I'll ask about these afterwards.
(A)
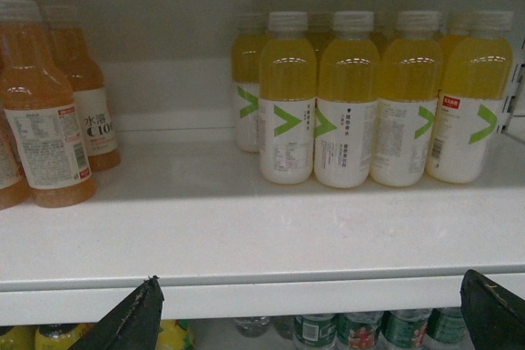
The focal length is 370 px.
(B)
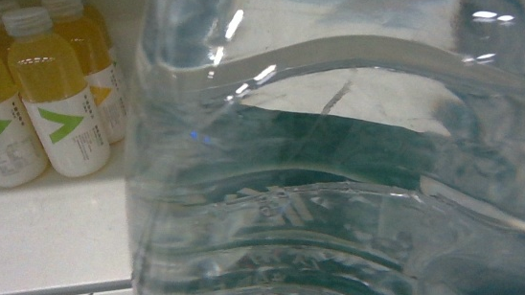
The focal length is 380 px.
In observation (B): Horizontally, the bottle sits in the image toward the left.
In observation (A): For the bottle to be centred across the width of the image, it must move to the left.
